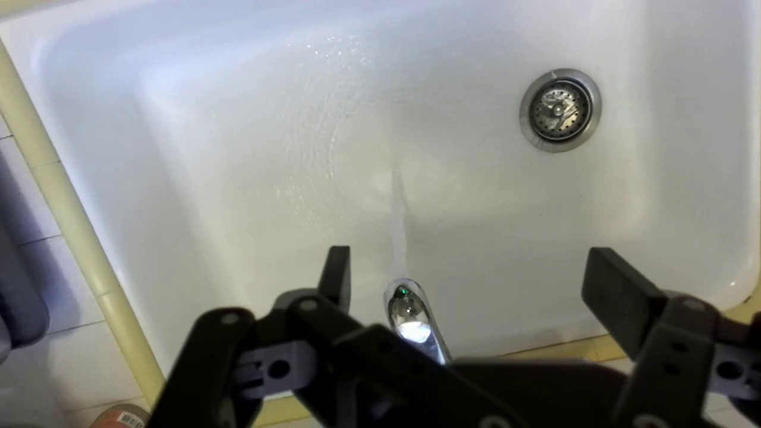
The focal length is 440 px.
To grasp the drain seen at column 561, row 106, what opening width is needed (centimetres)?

About 11.0 centimetres.

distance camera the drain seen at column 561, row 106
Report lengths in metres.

About 0.597 metres.

